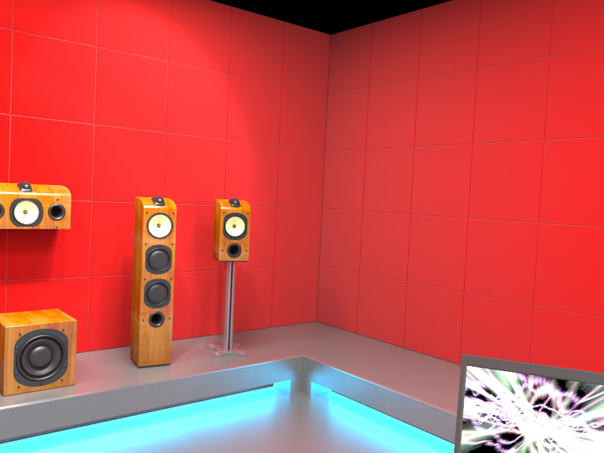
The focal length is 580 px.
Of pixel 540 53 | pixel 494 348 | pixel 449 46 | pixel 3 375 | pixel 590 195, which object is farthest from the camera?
pixel 449 46

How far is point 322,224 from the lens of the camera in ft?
16.5

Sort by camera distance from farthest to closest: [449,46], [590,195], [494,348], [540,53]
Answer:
[449,46], [494,348], [540,53], [590,195]

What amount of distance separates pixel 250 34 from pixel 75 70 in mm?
1404

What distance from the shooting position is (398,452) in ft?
10.2

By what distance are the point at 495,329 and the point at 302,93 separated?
7.96 feet

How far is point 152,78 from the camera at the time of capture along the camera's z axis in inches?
156

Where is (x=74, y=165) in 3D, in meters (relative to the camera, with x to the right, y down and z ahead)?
(-1.46, -0.39, 3.68)

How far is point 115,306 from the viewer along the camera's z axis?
12.8 ft

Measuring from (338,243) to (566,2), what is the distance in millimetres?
2421

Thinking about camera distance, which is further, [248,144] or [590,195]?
[248,144]

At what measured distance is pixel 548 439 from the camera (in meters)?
1.31

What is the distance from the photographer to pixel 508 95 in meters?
3.64

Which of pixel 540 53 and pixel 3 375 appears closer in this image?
pixel 3 375

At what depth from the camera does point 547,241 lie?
11.3 feet

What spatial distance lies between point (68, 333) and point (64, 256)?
2.36 ft

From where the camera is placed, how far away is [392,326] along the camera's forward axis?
4393 mm

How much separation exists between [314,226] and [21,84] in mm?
2514

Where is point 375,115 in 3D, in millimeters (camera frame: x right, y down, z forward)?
(579, -879, 4540)

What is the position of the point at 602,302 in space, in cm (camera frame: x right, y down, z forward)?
(166, 42, 320)

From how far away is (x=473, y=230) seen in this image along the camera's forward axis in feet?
12.6

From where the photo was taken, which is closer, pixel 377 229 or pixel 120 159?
pixel 120 159

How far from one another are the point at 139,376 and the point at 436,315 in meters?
2.04
